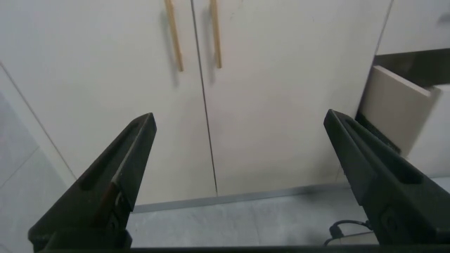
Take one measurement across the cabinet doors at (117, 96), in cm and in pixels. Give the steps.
Physical size: about 41.4 cm
Edges: (29, 108), (201, 86)
Size in pixels = sqrt((201 - 29)^2 + (108 - 86)^2) = 173 px
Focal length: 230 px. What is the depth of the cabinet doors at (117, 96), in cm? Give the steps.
Depth = focal length * physical size / size in pixels = 230 * 41.4 / 173 = 55.0 cm
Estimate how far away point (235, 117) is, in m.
0.614
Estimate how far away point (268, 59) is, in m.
0.529
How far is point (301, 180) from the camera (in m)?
0.788
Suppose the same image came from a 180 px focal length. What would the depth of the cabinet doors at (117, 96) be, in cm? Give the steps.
Depth = focal length * physical size / size in pixels = 180 * 41.4 / 173 = 43.1 cm
